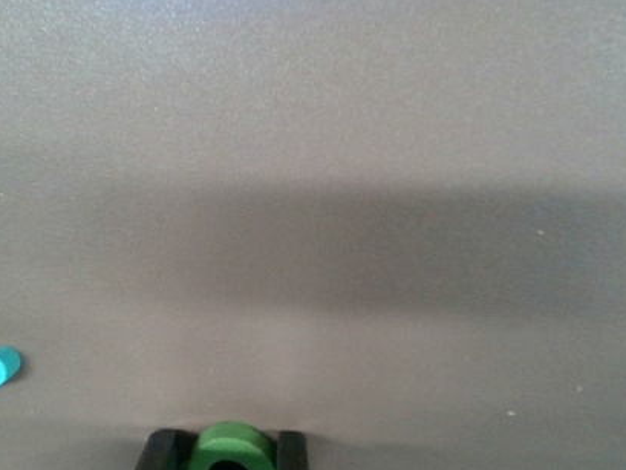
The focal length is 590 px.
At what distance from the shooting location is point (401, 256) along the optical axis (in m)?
0.146

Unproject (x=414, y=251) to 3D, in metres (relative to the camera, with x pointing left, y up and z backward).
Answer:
(-0.024, -0.004, -0.146)

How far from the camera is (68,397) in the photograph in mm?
150

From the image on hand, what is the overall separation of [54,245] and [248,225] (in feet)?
0.159

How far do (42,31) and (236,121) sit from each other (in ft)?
0.160

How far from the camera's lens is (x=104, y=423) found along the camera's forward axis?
15.1 cm

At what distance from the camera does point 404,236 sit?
145mm

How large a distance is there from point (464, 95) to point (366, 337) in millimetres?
62

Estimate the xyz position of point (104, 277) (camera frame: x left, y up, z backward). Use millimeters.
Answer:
(52, -11, -144)

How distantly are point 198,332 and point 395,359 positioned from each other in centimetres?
5.0

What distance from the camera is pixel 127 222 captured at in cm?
14.1

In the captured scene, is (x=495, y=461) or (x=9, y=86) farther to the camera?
(x=495, y=461)

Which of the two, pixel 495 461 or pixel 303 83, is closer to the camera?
pixel 303 83

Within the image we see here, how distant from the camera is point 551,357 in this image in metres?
0.152

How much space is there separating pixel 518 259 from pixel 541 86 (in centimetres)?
4.0

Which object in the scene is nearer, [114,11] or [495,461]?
[114,11]

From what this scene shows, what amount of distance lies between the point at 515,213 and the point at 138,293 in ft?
0.307

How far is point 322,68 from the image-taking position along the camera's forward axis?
0.447 ft

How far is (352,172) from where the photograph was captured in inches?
5.56

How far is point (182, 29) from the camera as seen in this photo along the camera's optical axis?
0.133 meters

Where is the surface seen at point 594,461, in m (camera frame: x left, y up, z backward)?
(-0.074, -0.060, -0.159)
